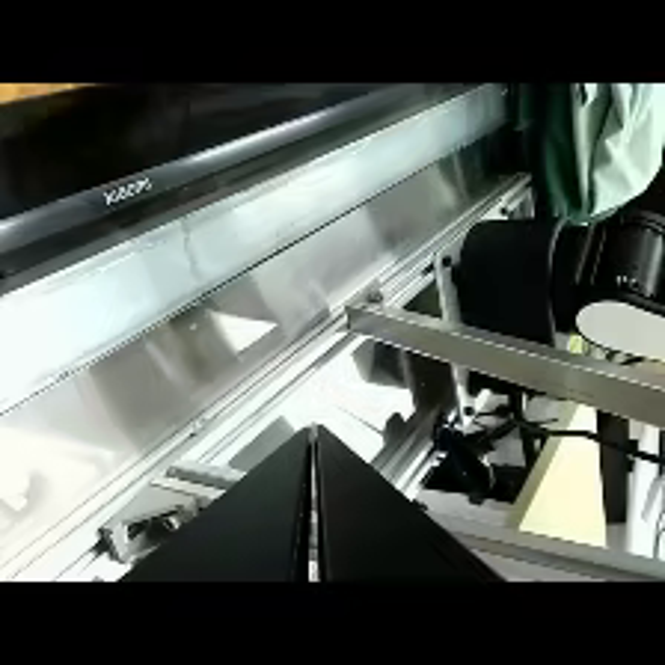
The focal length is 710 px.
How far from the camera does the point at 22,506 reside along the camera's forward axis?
27.8 centimetres

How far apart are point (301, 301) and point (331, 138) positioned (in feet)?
0.359

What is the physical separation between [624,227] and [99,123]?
0.392 meters

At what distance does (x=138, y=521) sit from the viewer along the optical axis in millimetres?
296

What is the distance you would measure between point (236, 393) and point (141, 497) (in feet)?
0.274

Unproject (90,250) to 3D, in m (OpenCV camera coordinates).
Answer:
(-0.094, -0.040, 0.304)

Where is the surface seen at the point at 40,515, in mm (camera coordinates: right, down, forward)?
(-108, 68, 284)

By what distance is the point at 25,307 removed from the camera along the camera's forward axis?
27.5 centimetres

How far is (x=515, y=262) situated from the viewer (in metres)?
0.542

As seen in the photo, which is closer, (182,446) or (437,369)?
(182,446)

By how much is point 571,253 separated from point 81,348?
14.95 inches

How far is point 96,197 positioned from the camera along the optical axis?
0.314m

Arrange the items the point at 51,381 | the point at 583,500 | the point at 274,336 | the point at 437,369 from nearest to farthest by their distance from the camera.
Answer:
the point at 51,381 < the point at 274,336 < the point at 437,369 < the point at 583,500

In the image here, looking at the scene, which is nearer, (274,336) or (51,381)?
(51,381)

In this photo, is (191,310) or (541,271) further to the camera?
(541,271)

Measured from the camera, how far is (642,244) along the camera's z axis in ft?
1.707

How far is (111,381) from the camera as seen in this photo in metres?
0.311

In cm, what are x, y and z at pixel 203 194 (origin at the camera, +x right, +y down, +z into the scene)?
(-5.4, -7.5, 36.0)

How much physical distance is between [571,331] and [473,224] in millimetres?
116

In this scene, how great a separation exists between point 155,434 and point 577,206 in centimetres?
55.0

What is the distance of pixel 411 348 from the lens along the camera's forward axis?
41.2 centimetres

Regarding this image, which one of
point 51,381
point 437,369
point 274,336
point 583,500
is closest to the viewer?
point 51,381

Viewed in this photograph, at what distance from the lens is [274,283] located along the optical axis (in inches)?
15.84
